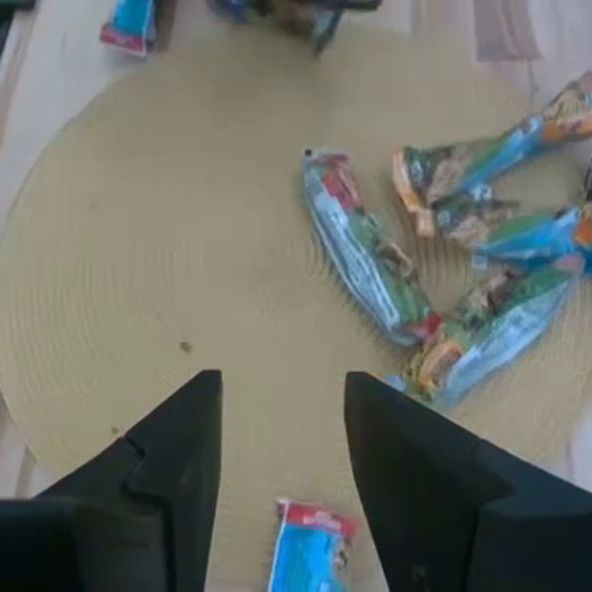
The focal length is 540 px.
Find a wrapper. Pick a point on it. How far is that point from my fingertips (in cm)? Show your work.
Where the fingertips would meet: at (286, 391), depth ≈ 10.9 cm
Wrapper: at (372, 263), depth ≈ 29.9 cm
Ahead = object depth − fingertip depth = 29.9 − 10.9 = 19.0 cm
Right of the fingertips ≈ 6.6 cm
Down from the fingertips ≈ -3.9 cm
Distance = √(ahead² + right² + down²) = √(19.0² + 6.6² + (-3.9)²) = 20.5 cm
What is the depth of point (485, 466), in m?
0.067
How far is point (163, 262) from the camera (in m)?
0.342
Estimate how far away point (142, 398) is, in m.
0.313
